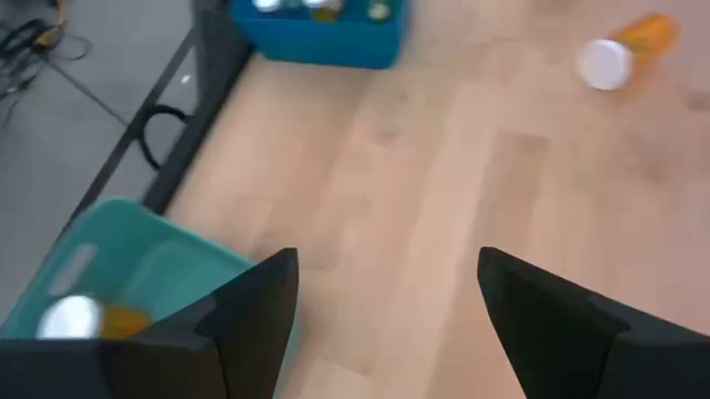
How far ahead of the fingertips is the round white cap @ x=72, y=316, measured along the gripper's pointing direction (cm)? Roughly is fine.
Approx. 13 cm

In this image, is the bottle @ x=615, y=59 less than 60 cm from the tips of the fingers?
Yes

How far do I need to slide sideways to line up with the round white cap @ x=72, y=316 (cm)? Roughly is fine.
23 cm to the left

Homework: in the wrist camera image, how far above or below the gripper axis is the round white cap @ x=72, y=316 (cm)? Roughly is fine.
12 cm down

